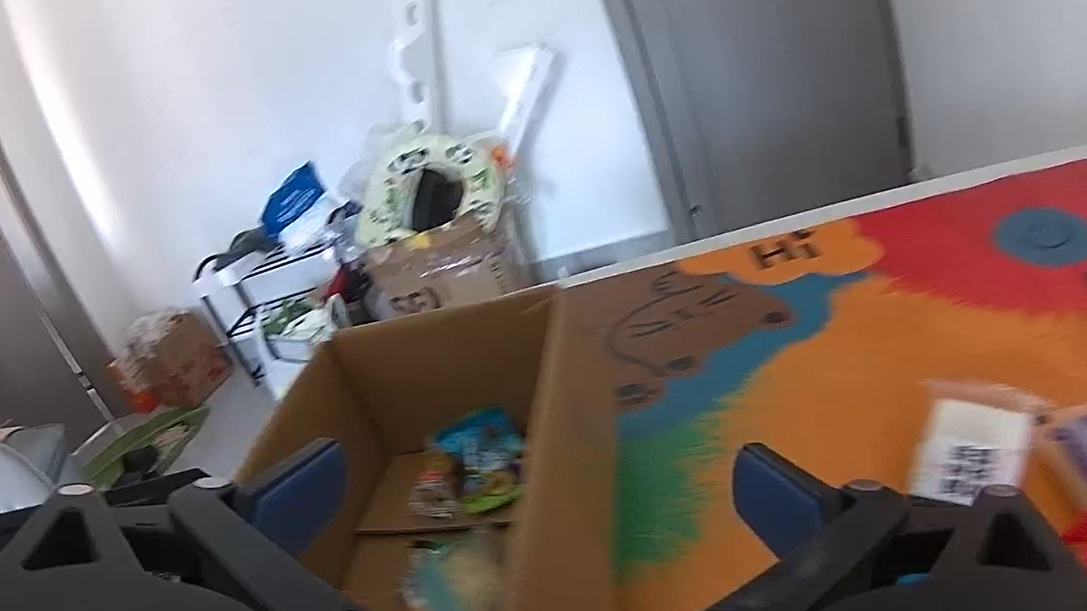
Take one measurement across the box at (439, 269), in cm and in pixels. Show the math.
Actual size ~ 43.1 cm
Edges: (381, 290), (519, 242)
Size in pixels = sqrt((519 - 381)**2 + (290 - 242)**2) = 146 px
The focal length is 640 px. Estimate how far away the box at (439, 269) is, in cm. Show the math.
Distance from the camera = focal length * actual size / size in pixels = 640 * 43.1 / 146 = 188.9 cm
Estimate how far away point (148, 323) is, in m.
2.288
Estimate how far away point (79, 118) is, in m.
1.963
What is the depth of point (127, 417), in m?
2.384
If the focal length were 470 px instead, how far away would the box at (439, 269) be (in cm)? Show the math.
Distance from the camera = focal length * actual size / size in pixels = 470 * 43.1 / 146 = 138.7 cm
